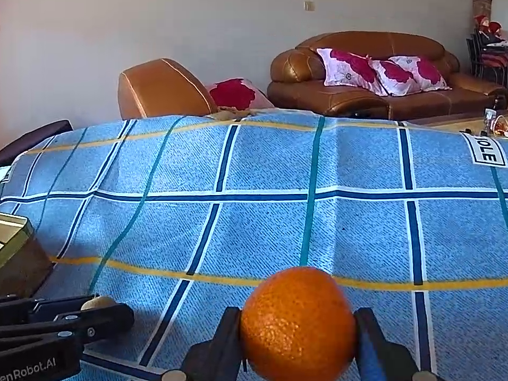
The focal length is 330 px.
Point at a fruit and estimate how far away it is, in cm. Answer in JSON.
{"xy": [296, 325], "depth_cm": 9.8}
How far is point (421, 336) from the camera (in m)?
0.17
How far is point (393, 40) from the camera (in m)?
2.52
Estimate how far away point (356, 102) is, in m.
1.94
